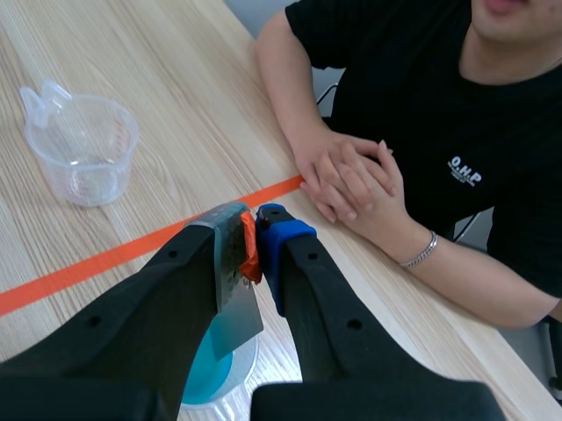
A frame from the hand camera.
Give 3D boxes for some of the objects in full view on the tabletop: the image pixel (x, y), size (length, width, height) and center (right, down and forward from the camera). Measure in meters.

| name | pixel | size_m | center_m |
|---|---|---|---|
| clear plastic measuring cup | [83, 146] | [0.120, 0.092, 0.087] | [-0.206, -0.066, 0.361] |

